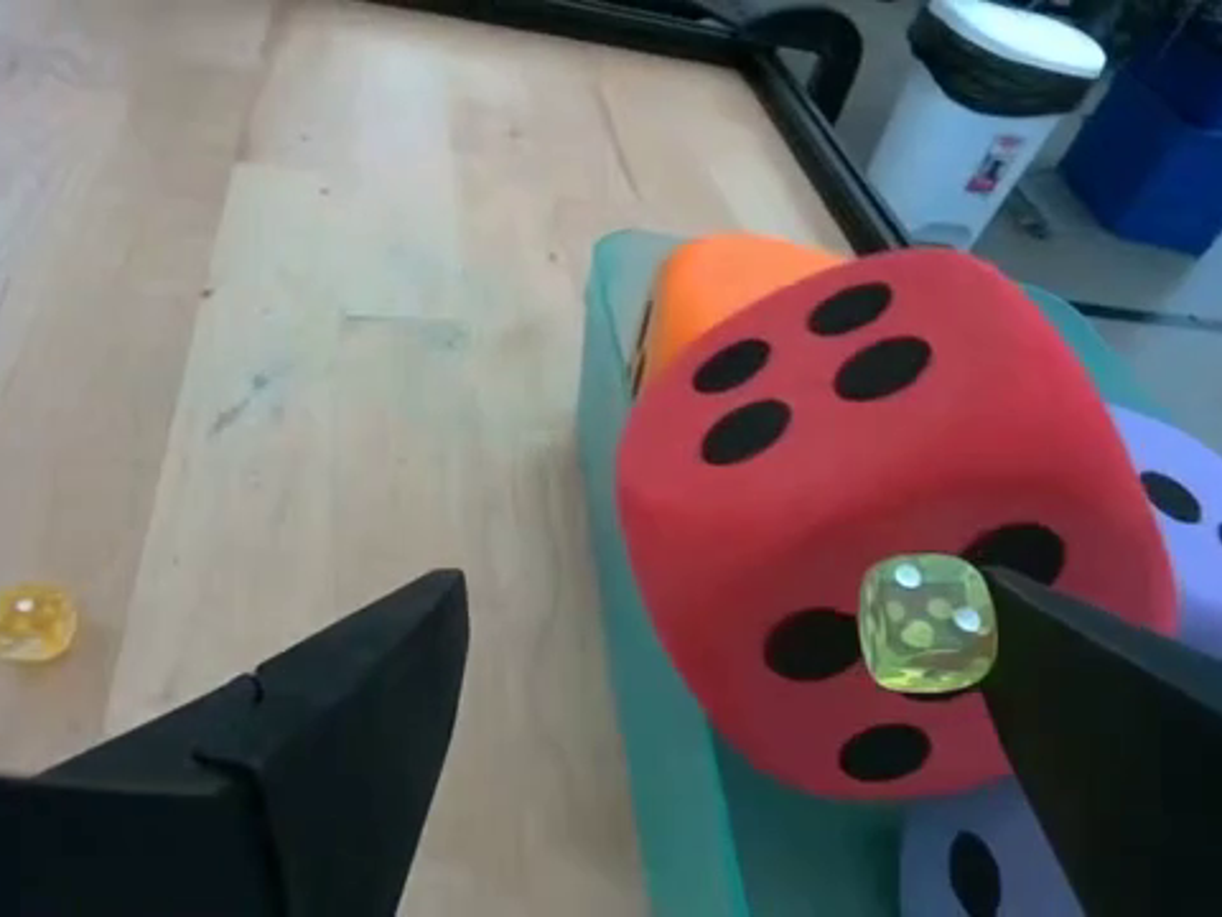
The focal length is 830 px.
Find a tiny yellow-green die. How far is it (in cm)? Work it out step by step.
Location: (930, 625)
Edges: (926, 554), (926, 694)
Apparent size = 694 - 554 = 140 px
Actual size ≈ 1.8 cm
Distance = focal length · actual size / apparent size = 830 · 1.8 / 140 = 10.7 cm
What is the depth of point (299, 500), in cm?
24.2
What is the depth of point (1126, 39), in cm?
261.8
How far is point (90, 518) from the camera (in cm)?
22.1
